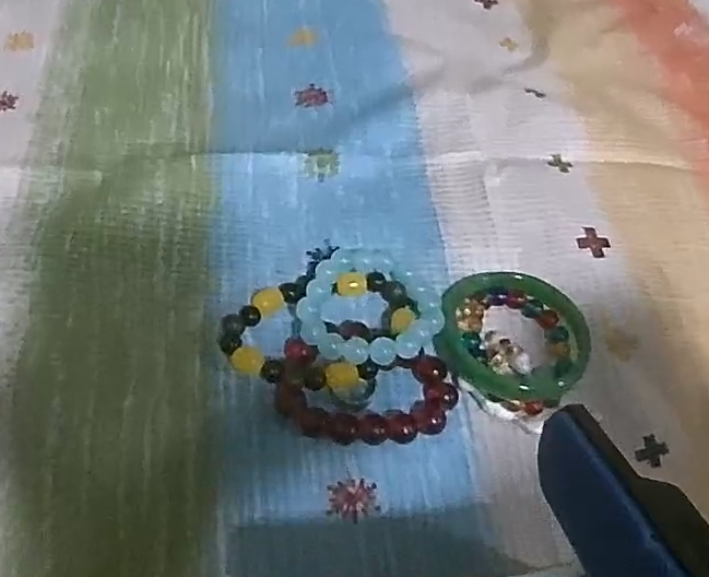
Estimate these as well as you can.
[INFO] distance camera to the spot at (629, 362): 12.5 inches.
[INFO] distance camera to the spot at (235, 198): 13.2 inches.
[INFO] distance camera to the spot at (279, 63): 15.5 inches.
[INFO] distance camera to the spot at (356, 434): 11.1 inches.
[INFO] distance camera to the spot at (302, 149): 14.1 inches.
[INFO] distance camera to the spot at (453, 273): 13.0 inches.
